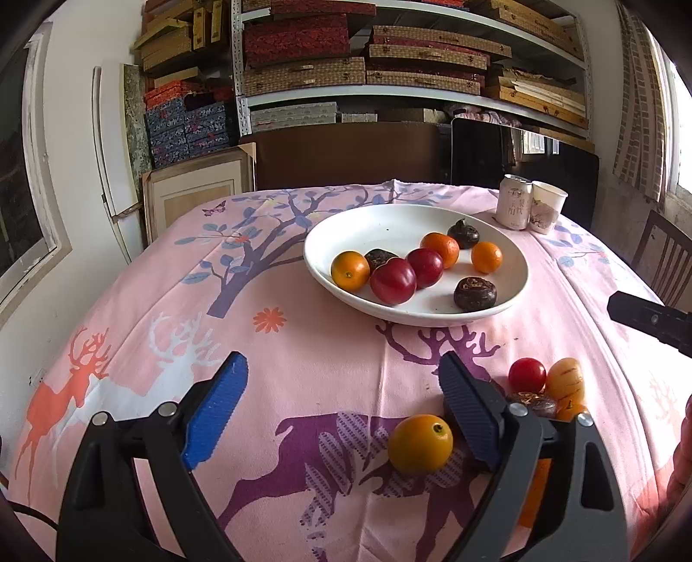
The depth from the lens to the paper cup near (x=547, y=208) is 34.7 centimetres.
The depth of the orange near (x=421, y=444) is 11.5 centimetres.
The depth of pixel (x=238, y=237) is 39.9 centimetres.
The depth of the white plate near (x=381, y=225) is 38.5 centimetres.
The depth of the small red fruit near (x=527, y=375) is 15.1 centimetres.
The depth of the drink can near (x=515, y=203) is 37.0 centimetres.
